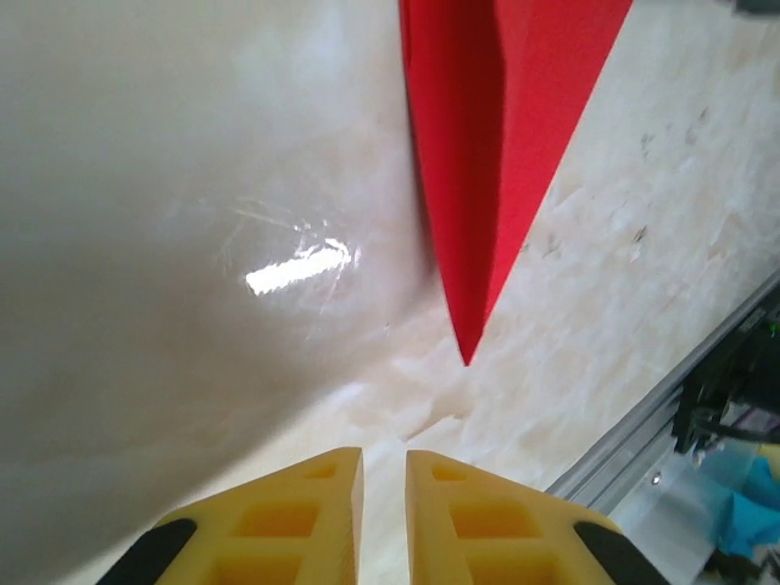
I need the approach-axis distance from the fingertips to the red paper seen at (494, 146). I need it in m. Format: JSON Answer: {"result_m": 0.024}
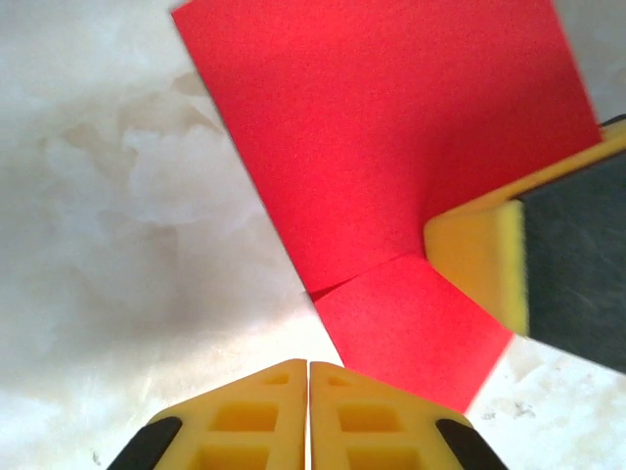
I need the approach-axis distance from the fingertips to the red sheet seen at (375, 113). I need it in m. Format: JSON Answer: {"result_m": 0.066}
